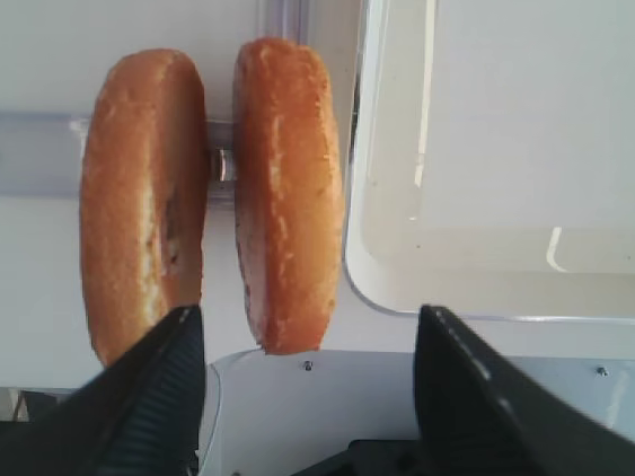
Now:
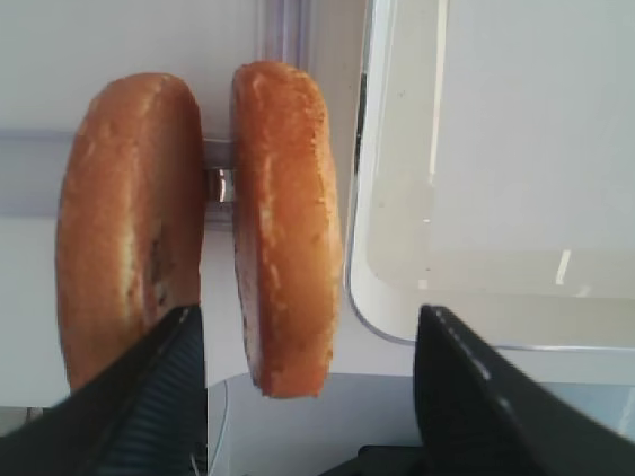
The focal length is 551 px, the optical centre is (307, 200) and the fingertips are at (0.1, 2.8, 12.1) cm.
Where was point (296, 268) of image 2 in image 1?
[301, 220]
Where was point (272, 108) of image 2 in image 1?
[279, 76]
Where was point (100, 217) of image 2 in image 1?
[122, 172]
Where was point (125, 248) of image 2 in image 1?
[144, 202]
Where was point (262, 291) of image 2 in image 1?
[269, 243]
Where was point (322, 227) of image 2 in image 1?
[326, 181]
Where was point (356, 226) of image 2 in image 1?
[352, 207]
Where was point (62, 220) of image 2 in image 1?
[86, 175]
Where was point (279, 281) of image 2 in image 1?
[286, 232]
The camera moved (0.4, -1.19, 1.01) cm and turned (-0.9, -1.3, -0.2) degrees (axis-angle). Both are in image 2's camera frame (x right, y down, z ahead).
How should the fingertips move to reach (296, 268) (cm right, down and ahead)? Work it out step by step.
In image 1: (301, 220)
Lens distortion: small
Corrected for the turn = (301, 220) rotated by (0.9, 1.3, 0.2) degrees = (313, 211)
Disparity in y = 211 − 268 = -57 px
Pixels from centre = 211 − 200 = 11 px
Depth = (focal length × move down − pixels from centre × move ahead) / disparity = (551 × (-1.19) − 11 × 1.01) / (-57) = (-655.69 − 11.11) / (-57) = -666.8 / (-57) = 11.7 cm
Right of the camera = (x − centre x) × depth / focal length = (296 − 307) × 11.7 / 551 = -0.2 cm
Down from the camera = (y − centre y) × depth / focal length = (268 − 200) × 11.7 / 551 = 1.4 cm
From the fingertips = (right, down, depth) − fingertips = (-0.2, 1.4, 11.7) − (0.1, 2.8, 12.1) = (-0.3, -1.4, -0.4) cm
Would closing now pinch that exact spot? maybe
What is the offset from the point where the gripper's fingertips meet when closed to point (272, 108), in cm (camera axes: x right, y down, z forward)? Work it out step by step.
In image 1: (279, 76)
Lens distortion: small
Corrected for the turn = (279, 76) rotated by (0.9, 1.3, 0.2) degrees = (292, 67)
Disparity in y = 67 − 108 = -41 px
Pixels from centre = 67 − 200 = -133 px
Depth = (focal length × move down − pixels from centre × move ahead) / disparity = (551 × (-1.19) − (-133) × 1.01) / (-41) = (-655.69 − (-134.33)) / (-41) = -521.36 / (-41) = 12.7 cm
Right of the camera = (x − centre x) × depth / focal length = (272 − 307) × 12.7 / 551 = -0.8 cm
Down from the camera = (y − centre y) × depth / focal length = (108 − 200) × 12.7 / 551 = -2.1 cm
From the fingertips = (right, down, depth) − fingertips = (-0.8, -2.1, 12.7) − (0.1, 2.8, 12.1) = (-0.9, -4.9, 0.6) cm
Would closing now pinch that exact spot? no
